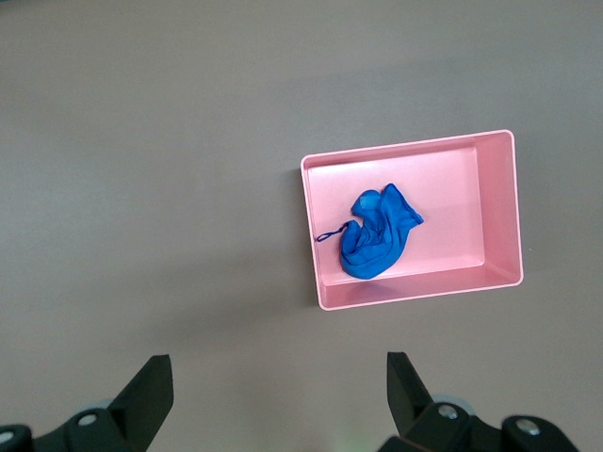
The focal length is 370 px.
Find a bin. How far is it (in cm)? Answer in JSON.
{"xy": [499, 217], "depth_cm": 59.3}
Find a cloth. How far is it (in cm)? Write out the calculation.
Position in the image: (377, 235)
Endpoints: (341, 264), (406, 201)
Size in pixels = sqrt((406 - 341)**2 + (264 - 201)**2) = 91 px
True size ~ 15.9 cm
Distance from the camera = focal length * true size / size in pixels = 370 * 15.9 / 91 = 64.6 cm
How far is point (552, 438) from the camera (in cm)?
9.2
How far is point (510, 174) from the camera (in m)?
0.55
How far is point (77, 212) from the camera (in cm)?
64.9
